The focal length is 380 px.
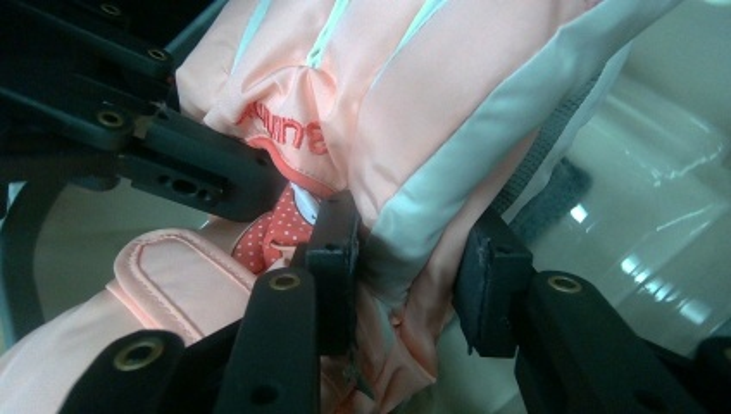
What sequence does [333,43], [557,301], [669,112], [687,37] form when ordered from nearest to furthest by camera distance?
1. [557,301]
2. [333,43]
3. [687,37]
4. [669,112]

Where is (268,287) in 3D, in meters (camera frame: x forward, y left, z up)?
(0.065, 0.017, -0.014)

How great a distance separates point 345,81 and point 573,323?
65mm

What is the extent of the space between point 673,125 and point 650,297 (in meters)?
0.076

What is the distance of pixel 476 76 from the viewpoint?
2.44 inches

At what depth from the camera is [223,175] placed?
0.290 ft

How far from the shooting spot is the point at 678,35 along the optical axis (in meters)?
0.142

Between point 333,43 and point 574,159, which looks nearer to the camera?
point 333,43

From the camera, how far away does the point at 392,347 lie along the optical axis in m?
0.091

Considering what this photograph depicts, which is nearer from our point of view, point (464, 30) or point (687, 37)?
point (464, 30)

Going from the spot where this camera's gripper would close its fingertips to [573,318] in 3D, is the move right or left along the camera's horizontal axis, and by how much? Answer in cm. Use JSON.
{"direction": "right", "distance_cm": 2.5}

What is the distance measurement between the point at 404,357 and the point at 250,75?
80mm

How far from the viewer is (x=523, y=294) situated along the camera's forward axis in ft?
0.239

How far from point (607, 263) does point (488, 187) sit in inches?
4.35

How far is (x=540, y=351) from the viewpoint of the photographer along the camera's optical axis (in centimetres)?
6.3

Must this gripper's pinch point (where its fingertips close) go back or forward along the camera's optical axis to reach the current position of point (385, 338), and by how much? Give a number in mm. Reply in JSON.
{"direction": "back", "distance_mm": 22}

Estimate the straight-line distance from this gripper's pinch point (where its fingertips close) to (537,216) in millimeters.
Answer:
90

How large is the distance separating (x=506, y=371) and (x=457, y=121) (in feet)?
0.425

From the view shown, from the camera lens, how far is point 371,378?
91mm

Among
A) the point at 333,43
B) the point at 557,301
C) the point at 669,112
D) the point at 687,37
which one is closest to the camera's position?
the point at 557,301

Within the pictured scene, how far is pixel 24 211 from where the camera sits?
15.6 cm

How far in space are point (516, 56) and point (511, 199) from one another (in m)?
0.051

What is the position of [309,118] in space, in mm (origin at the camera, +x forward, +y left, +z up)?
(89, 13, 21)

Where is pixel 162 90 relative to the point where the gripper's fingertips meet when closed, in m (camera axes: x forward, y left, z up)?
(0.009, 0.074, 0.044)

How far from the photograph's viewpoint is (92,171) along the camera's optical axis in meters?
0.086

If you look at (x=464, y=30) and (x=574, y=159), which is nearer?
(x=464, y=30)

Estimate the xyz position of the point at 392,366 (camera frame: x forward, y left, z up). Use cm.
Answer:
(9.1, -0.7, -3.9)
